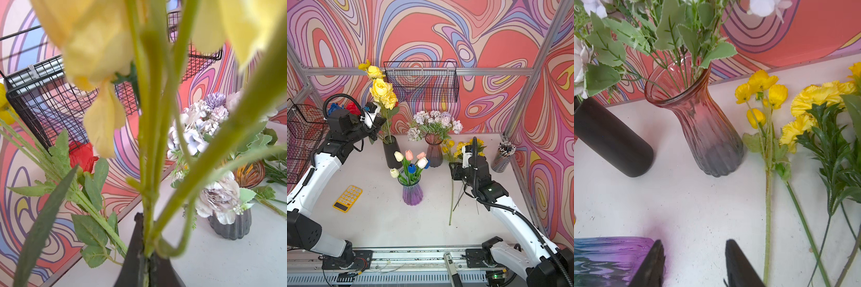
what's the side-to-side gap from the fingers to the black vase at (x=606, y=140)
Report lengths in centimeters. Positive means left.
Answer: 19.6
How far must the jaws travel forward to reach the level of the black vase at (x=606, y=140) in centimeters?
Answer: 29.1
